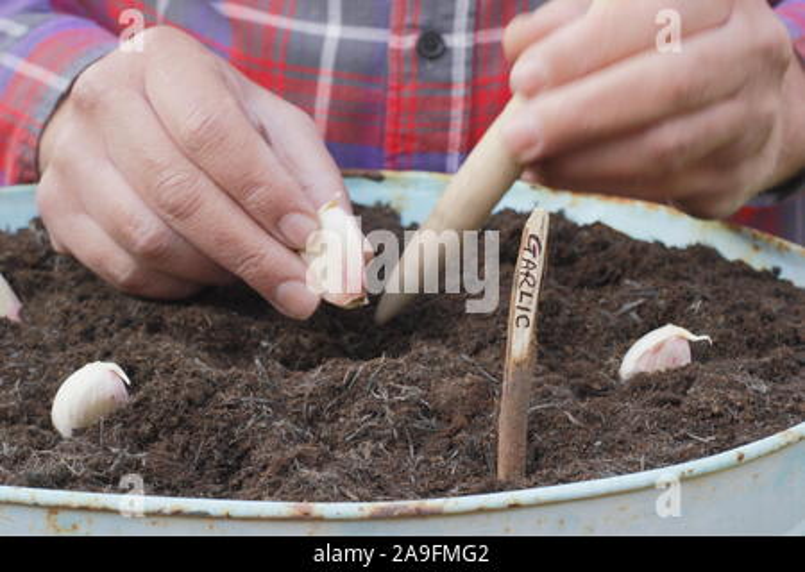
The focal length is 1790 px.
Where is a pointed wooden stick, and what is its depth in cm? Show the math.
Pixel: (519, 349)
Edge pixels: (505, 481), (537, 210)
Size in the image = sqrt((537 - 505)**2 + (481 - 210)**2) = 273 px
Real size ~ 8.5 cm
Depth = focal length * real size / size in the image = 1790 * 8.5 / 273 = 55.7 cm
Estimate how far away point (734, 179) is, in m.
0.71
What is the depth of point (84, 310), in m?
0.71
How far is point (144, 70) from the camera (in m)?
0.75
